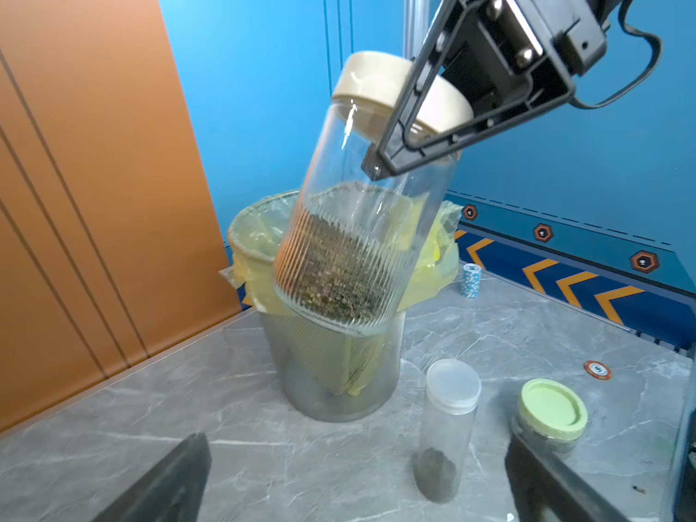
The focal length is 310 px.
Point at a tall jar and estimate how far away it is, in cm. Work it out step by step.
Pixel: (362, 223)
Edges: (307, 173), (434, 217)
Apparent span = sqrt((434 - 307)**2 + (217 - 173)**2) = 134 px
Physical span ~ 6.9 cm
Depth = focal length * physical span / apparent span = 310 * 6.9 / 134 = 16.0 cm
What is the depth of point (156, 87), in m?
0.497
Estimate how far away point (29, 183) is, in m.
0.437
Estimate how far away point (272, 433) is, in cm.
47.1
